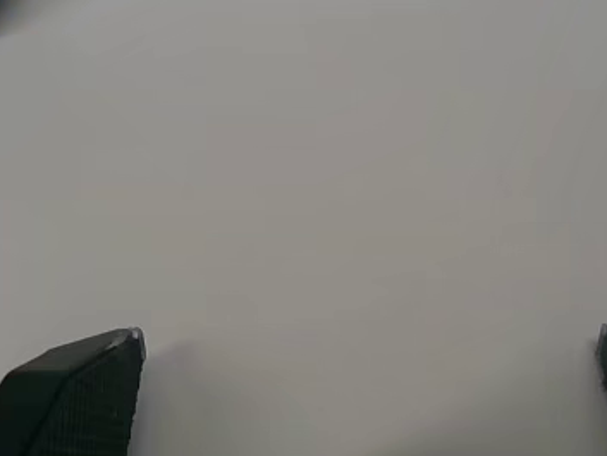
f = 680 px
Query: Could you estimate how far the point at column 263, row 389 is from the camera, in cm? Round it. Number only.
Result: 11
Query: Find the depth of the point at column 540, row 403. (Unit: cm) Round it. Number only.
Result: 10
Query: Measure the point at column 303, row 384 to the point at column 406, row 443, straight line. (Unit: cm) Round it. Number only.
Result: 2
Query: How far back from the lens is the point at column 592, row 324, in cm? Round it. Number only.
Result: 11
